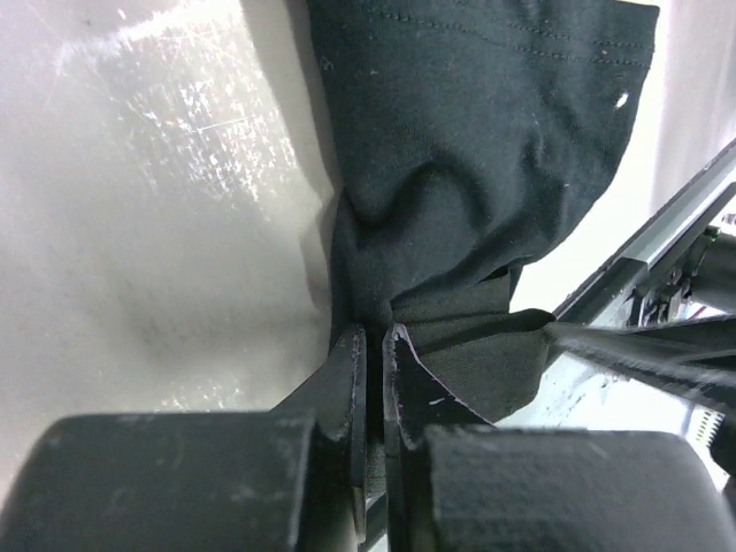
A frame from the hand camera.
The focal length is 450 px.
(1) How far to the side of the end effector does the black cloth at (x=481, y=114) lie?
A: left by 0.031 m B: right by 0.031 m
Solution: B
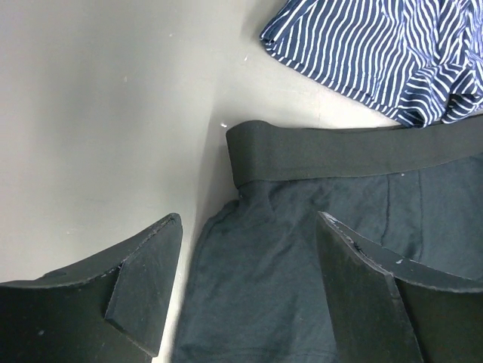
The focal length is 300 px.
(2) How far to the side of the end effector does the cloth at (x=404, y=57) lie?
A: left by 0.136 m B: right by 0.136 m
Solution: B
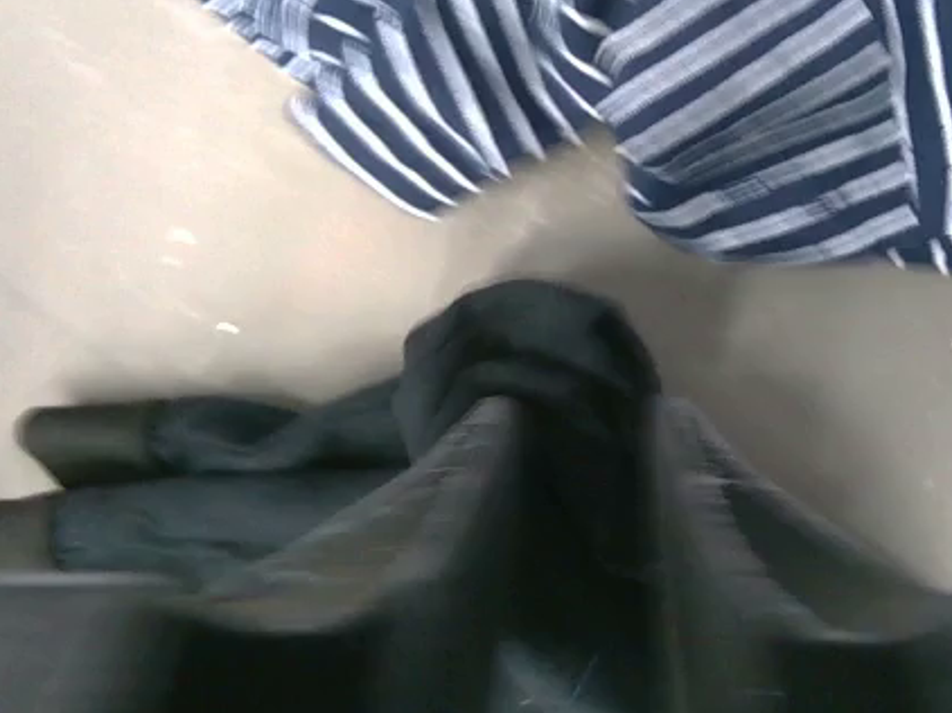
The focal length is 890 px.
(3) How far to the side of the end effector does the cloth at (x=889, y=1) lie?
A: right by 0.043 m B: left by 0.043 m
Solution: A
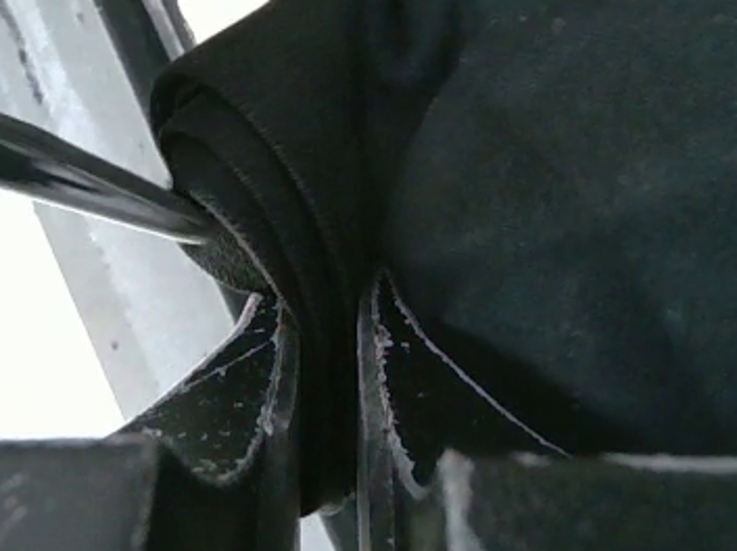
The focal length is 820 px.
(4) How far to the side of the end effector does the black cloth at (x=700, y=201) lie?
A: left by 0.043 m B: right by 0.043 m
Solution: B
